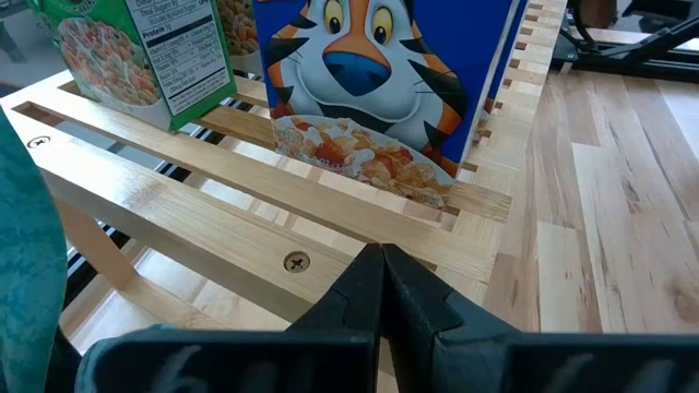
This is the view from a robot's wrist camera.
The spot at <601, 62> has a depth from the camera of 0.537 metres.
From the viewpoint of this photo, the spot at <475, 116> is 0.099 metres away.
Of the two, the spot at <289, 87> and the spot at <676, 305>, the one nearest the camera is the spot at <289, 87>.
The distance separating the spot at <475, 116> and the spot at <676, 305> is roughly 0.308 metres.
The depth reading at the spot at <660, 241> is 0.322 metres.
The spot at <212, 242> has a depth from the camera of 0.119 metres.
